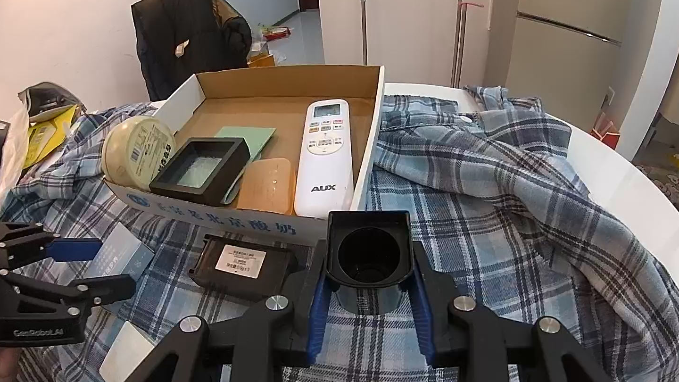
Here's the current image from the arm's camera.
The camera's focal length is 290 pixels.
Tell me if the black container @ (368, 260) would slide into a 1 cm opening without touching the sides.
Nope
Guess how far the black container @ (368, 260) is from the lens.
11.9 cm
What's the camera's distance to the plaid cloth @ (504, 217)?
19.8 cm
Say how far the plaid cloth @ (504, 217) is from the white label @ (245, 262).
18.3 cm
